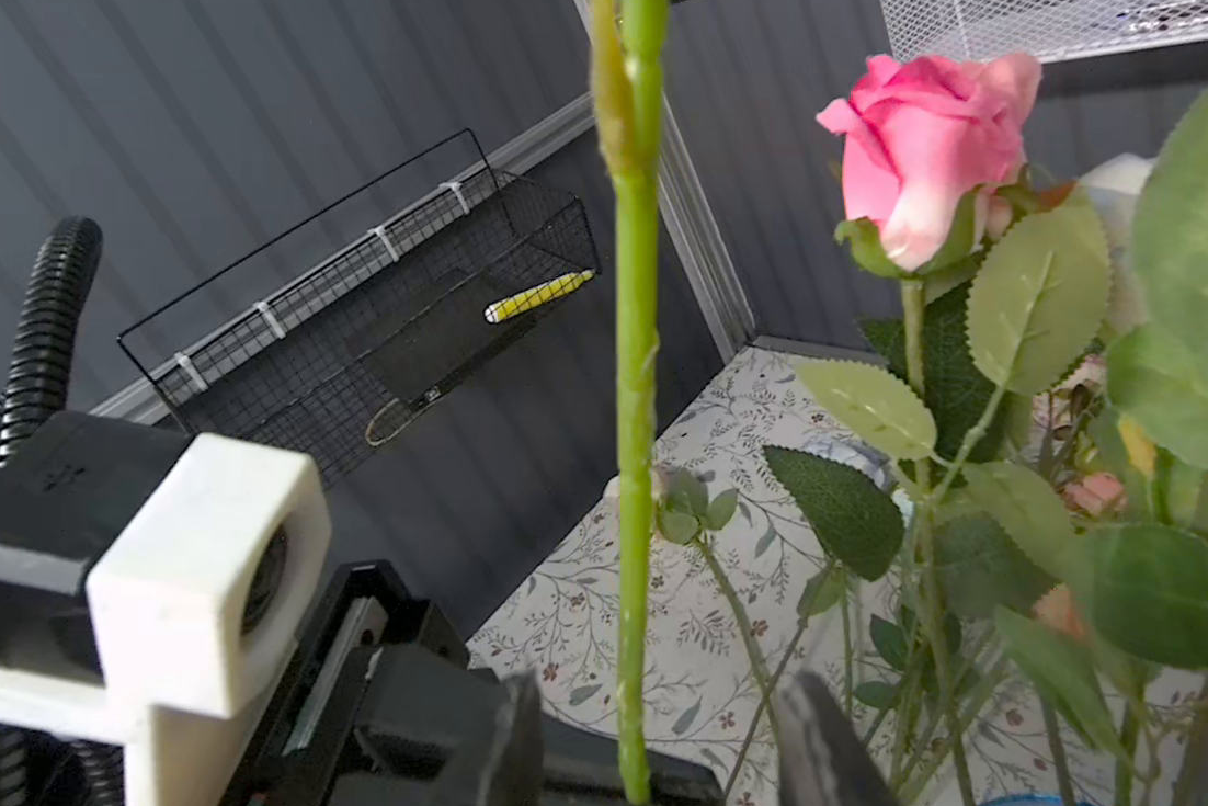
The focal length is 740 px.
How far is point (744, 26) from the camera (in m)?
0.79
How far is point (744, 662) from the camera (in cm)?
62.1
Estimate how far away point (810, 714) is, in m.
0.08
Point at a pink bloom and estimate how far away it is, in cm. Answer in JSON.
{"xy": [930, 121], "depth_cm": 19.6}
